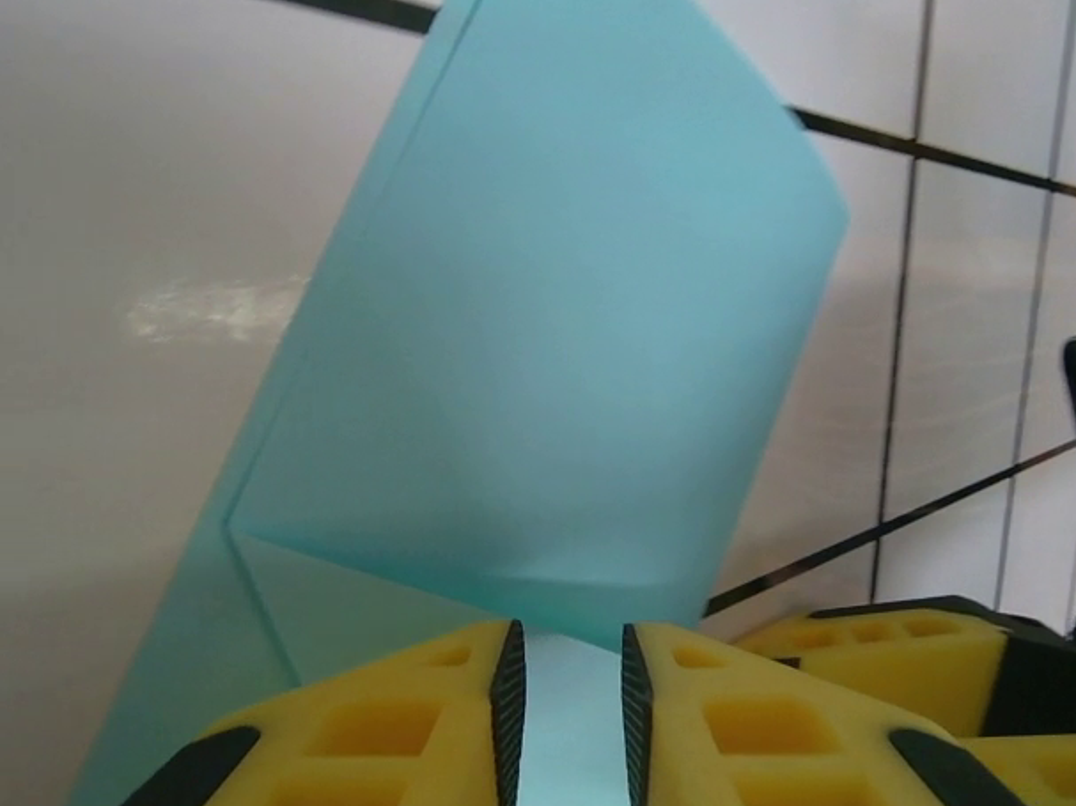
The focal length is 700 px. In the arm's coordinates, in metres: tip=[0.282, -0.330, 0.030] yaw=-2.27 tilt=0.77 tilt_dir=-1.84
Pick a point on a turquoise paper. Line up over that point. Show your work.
Turquoise paper: pixel (514, 411)
Going straight down, the gripper lands at: (486, 600)
Offset right in the picture ≈ 0.005 m
Offset up in the picture ≈ 0.029 m
Picture right, in the arm's axes = (cos(yaw), sin(yaw)) = (cos(-2.27), sin(-2.27)) = (-0.644, -0.765)
Picture up, in the arm's axes = (-sin(yaw), cos(yaw)) = (0.765, -0.644)
Move = offset right × picture right + offset up × picture up = 0.005 × (-0.644, -0.765) + 0.029 × (0.765, -0.644) = (0.019, -0.023) m
Target = tip + move = (0.282, -0.330) + (0.019, -0.023) = (0.301, -0.353) m
Distance to move = √(0.019² + (-0.023)²) = 0.030 m
Lined up to begin with (within 0.02 m)? 0.030 ≥ 0.02, so no
